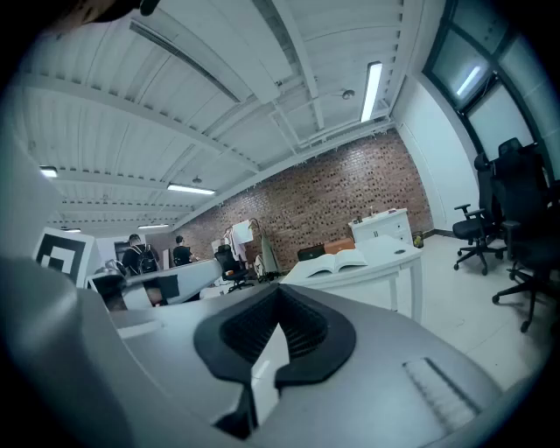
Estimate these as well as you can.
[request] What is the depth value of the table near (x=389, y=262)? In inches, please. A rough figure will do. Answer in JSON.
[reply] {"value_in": 20}
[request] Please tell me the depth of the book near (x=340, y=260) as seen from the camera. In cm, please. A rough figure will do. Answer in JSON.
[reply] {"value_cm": 69}
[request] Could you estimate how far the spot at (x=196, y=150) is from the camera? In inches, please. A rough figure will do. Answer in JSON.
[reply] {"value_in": 78}
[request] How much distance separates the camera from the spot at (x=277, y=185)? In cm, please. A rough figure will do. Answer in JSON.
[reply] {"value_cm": 309}
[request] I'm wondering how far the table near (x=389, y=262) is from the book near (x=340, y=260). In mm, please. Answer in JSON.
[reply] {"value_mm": 256}
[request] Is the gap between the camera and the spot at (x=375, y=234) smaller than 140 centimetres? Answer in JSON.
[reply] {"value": false}
